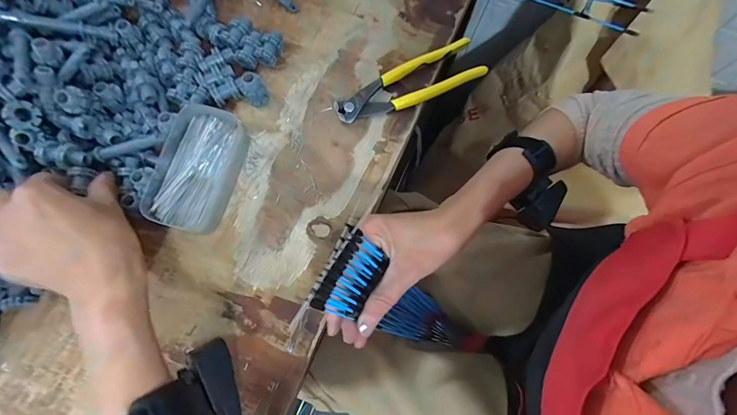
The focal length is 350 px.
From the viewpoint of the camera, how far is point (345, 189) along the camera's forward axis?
0.360 m

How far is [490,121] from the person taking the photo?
2.615 feet

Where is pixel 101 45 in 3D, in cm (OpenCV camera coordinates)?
(-27.9, -16.9, 37.1)

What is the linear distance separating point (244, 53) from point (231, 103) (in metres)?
0.054

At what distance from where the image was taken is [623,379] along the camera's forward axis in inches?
8.33

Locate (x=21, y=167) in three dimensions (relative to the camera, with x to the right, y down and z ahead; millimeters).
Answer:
(-303, -35, 308)

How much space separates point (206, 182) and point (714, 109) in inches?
16.38

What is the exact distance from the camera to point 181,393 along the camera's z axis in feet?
0.814

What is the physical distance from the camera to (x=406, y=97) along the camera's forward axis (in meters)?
0.370

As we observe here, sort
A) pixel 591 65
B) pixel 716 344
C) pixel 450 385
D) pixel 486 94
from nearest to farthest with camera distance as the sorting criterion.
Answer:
pixel 716 344, pixel 450 385, pixel 591 65, pixel 486 94

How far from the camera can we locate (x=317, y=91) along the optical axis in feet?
1.278

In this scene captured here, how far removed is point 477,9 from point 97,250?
803 millimetres

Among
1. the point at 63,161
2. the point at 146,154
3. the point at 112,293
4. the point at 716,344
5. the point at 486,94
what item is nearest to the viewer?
the point at 716,344

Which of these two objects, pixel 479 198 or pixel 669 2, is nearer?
pixel 479 198

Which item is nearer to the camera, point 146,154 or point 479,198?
point 479,198

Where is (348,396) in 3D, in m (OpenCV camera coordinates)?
(-0.022, 0.210, 0.390)

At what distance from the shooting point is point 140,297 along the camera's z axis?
0.803ft

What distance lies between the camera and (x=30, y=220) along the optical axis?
248mm

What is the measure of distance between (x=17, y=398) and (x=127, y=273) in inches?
7.90

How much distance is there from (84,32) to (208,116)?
0.499ft

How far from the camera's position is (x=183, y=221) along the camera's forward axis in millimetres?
328

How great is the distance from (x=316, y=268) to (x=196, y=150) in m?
0.164

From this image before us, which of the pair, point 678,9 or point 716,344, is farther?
point 678,9
